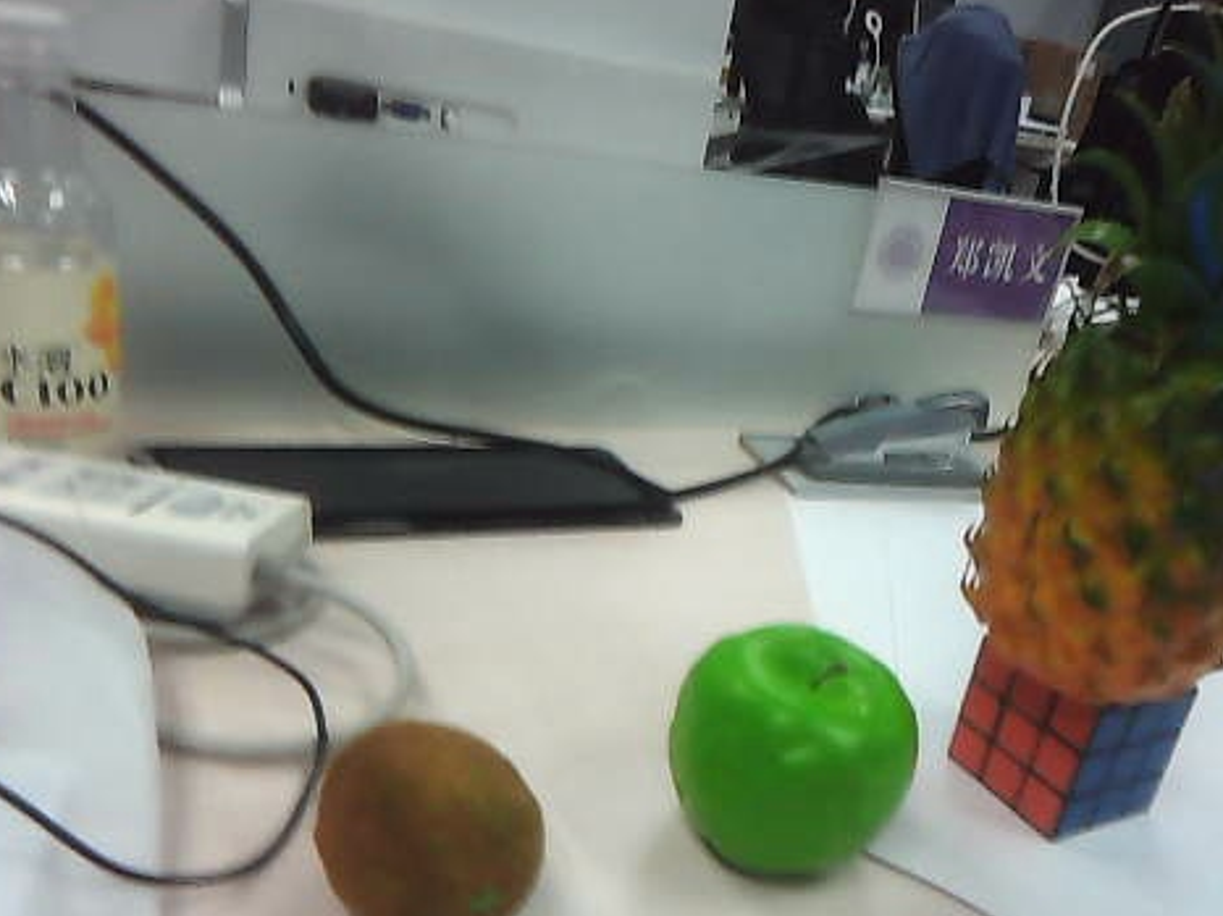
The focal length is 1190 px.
the apple located at (793, 730) est. width:
7.8 centimetres.
nearest to cam (the apple located at (793, 730)|the white power strip located at (182, 539)):
The apple.
estimated depth of the cube located at (1074, 767):
42.3 centimetres.
